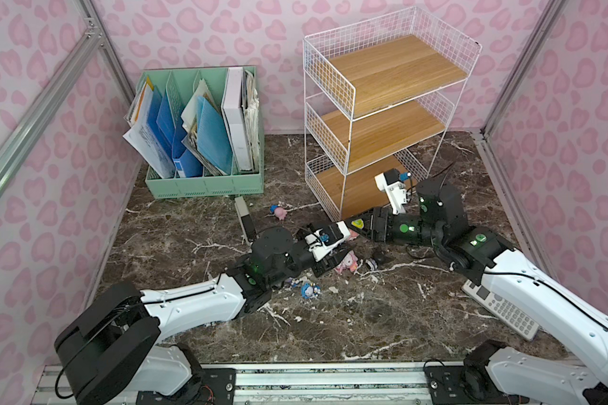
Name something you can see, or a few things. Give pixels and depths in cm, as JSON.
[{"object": "blue Doraemon figurine", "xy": [308, 291], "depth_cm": 86.0}, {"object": "mint green file organizer", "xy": [214, 184], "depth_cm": 103.1}, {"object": "beige black stapler", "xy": [244, 215], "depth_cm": 97.6}, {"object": "aluminium frame profile", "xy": [3, 170], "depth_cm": 63.4}, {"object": "aluminium base rail", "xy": [213, 386], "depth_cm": 74.9}, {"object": "papers and folders", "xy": [208, 138], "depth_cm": 95.7}]
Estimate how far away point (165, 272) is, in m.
0.93
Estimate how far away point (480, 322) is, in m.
0.83
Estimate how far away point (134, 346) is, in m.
0.42
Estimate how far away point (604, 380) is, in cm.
42.4
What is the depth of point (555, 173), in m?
0.97
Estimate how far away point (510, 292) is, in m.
0.51
